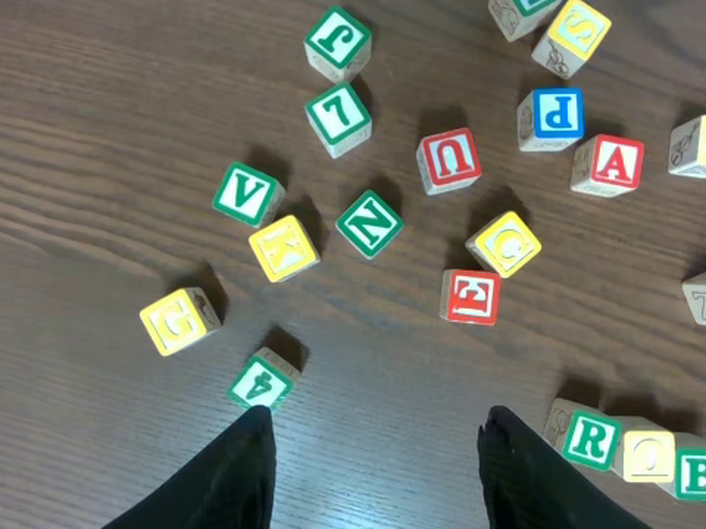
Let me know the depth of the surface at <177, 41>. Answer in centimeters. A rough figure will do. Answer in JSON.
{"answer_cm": 32}

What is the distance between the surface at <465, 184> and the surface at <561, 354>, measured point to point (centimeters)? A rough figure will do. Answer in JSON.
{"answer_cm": 13}

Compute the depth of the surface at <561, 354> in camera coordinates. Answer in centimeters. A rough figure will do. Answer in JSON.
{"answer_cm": 30}

